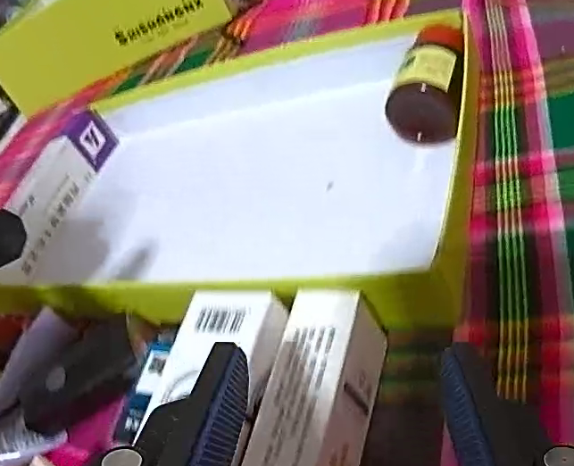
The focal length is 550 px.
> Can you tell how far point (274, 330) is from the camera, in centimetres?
Roughly 16.0 centimetres from the viewpoint.
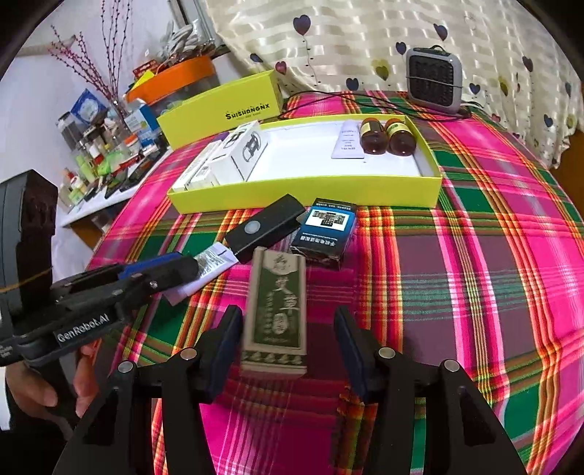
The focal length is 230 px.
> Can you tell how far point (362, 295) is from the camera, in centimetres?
Roughly 14.2 centimetres from the viewpoint.
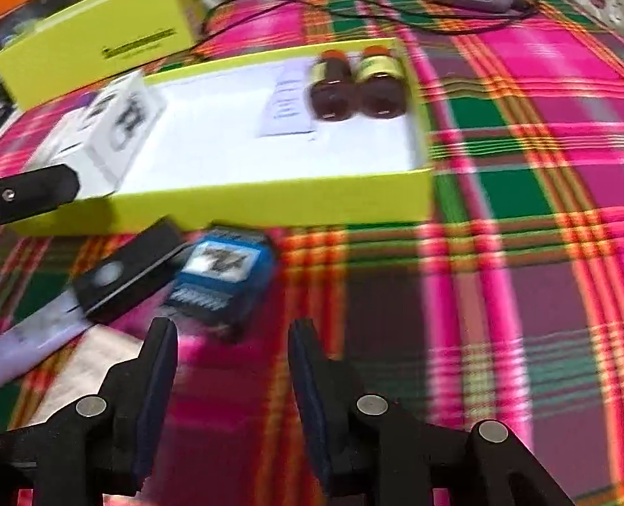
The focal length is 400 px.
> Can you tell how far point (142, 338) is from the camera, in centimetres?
Roughly 18.0 centimetres from the viewpoint.
